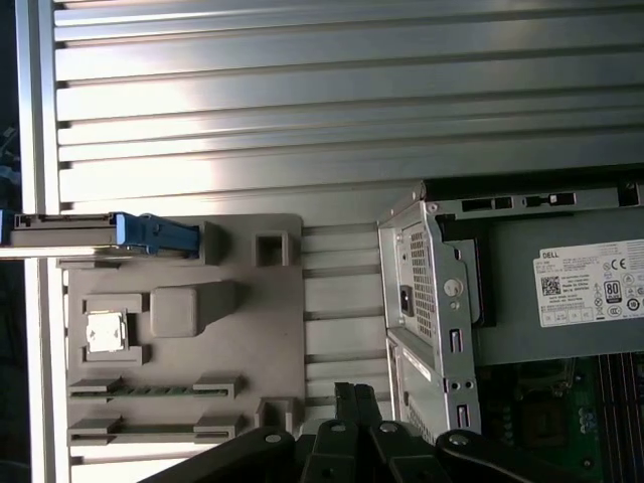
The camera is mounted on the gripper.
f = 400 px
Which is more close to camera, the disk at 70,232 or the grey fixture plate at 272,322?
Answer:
disk
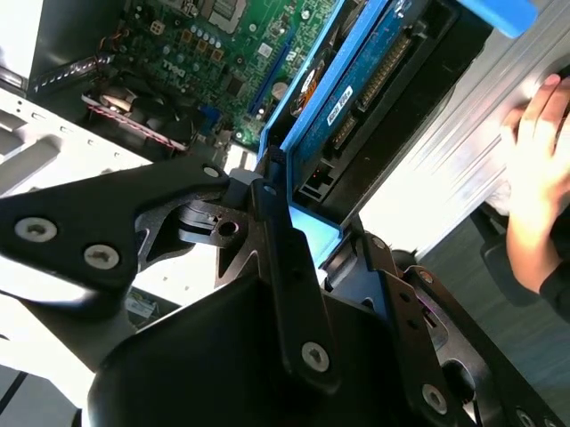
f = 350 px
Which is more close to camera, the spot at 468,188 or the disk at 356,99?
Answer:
disk at 356,99
